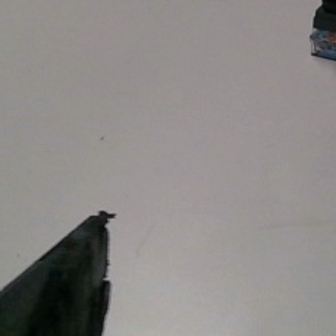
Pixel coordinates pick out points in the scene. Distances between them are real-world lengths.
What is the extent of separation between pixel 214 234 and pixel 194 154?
0.071 m

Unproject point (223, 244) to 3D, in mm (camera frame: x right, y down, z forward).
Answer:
(29, 39, 302)

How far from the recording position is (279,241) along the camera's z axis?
0.300 m

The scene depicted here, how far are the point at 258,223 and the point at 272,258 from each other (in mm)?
26

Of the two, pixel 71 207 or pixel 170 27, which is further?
pixel 170 27

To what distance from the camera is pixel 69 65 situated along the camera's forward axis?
1.560 ft

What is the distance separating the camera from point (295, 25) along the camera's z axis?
0.509 metres

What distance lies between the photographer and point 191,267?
0.293 metres

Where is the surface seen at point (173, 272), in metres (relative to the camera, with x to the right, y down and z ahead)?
(0.004, 0.050, 0.292)

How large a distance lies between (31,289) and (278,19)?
1.566 ft

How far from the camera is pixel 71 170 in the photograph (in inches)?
14.37

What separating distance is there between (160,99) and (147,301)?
0.182 meters

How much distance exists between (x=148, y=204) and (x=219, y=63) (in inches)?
6.73

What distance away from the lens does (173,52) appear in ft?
1.582

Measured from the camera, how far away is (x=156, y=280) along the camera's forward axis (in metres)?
0.288

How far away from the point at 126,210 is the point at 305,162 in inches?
4.34

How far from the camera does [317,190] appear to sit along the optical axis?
0.330m

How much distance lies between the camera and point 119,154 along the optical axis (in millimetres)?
373

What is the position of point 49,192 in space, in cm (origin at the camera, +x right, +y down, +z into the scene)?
(-6.7, 1.3, 35.0)
